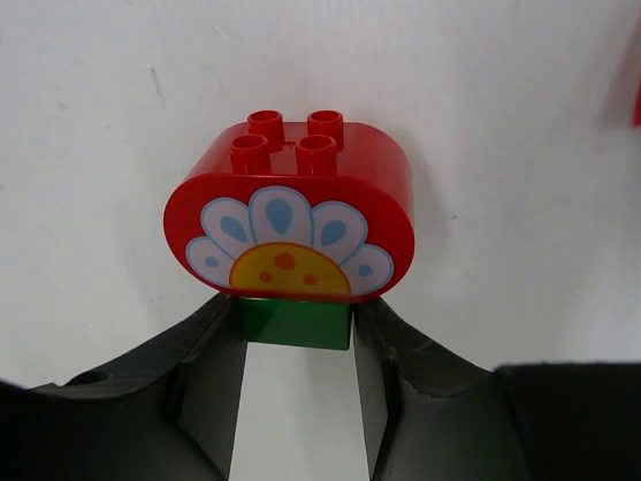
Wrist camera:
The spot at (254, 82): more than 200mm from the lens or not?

nope

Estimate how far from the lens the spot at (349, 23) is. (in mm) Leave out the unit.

132

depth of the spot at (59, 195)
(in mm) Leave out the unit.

190

